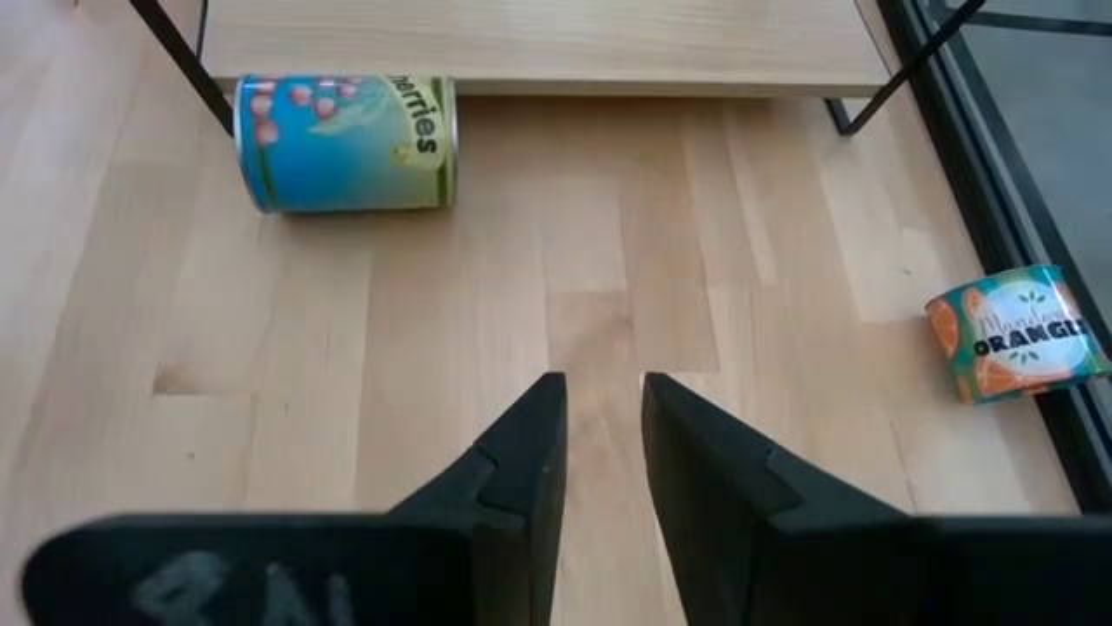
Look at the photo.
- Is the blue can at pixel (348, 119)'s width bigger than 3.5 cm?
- Yes.
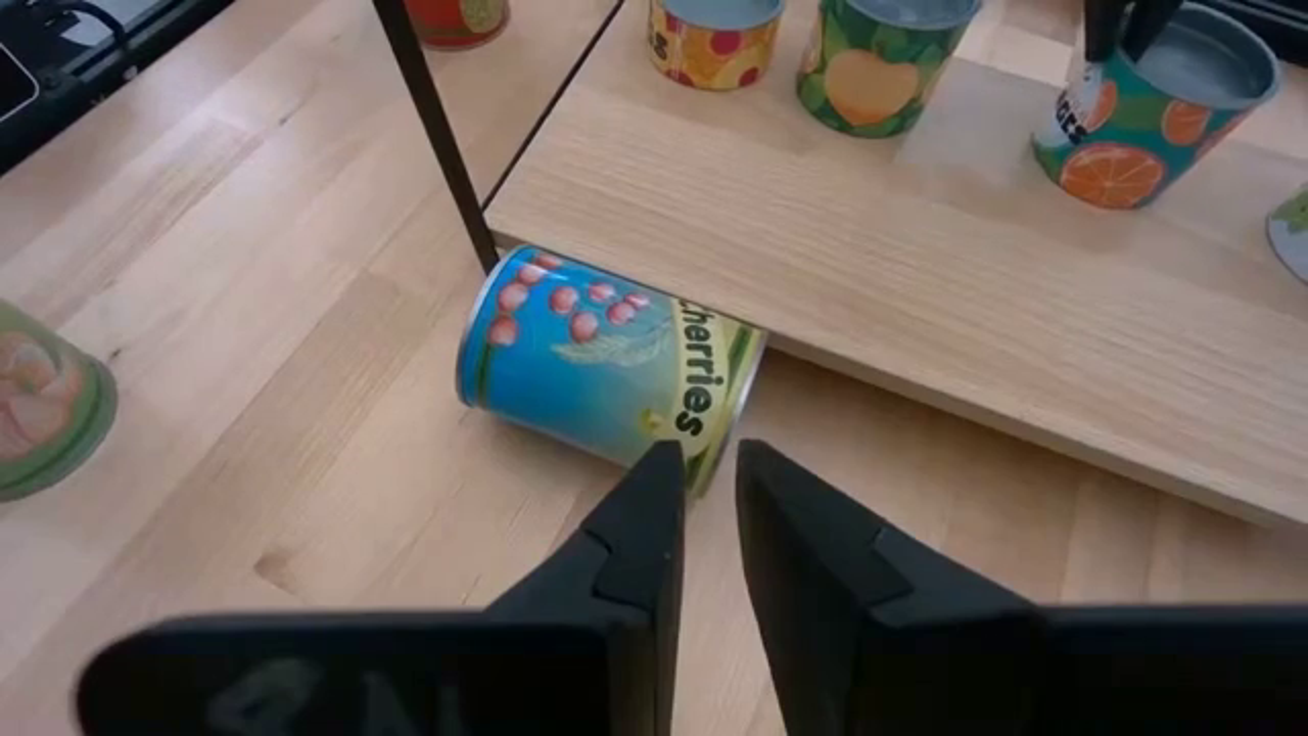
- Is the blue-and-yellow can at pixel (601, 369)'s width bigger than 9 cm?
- No.
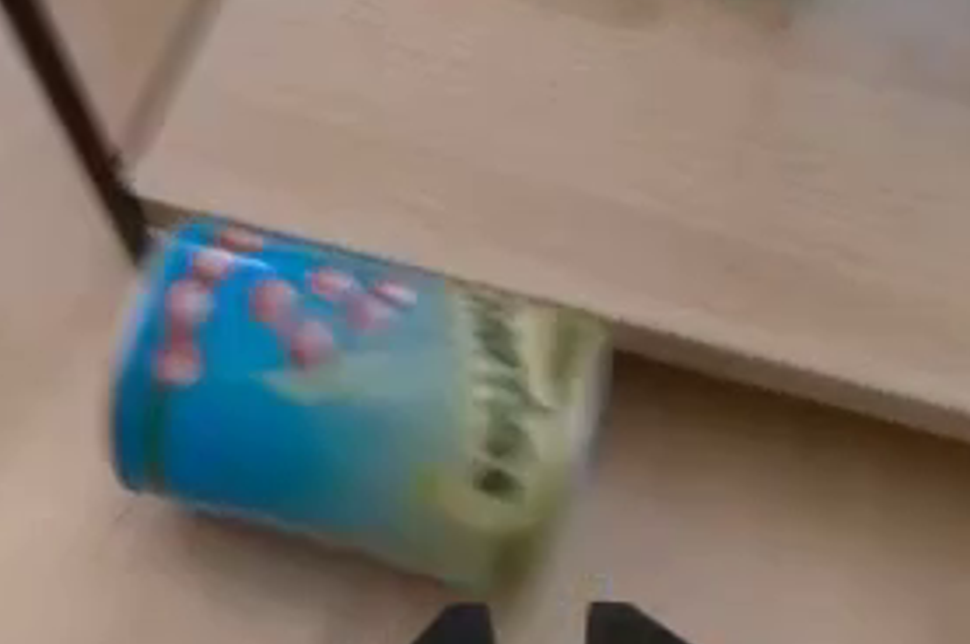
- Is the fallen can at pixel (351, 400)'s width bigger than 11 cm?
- No.
